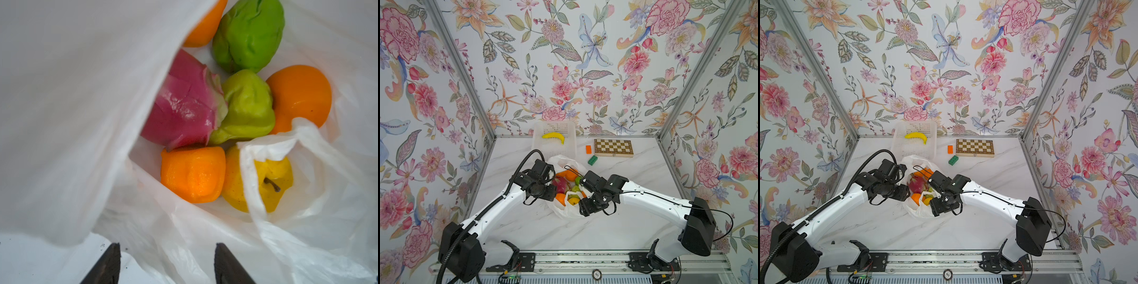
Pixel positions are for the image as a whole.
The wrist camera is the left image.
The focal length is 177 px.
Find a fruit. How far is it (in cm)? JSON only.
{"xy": [192, 174], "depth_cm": 16.2}
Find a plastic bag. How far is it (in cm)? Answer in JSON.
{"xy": [27, 109], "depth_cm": 19.3}
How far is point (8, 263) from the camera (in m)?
0.198
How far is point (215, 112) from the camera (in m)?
0.148
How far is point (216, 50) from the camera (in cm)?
20.5
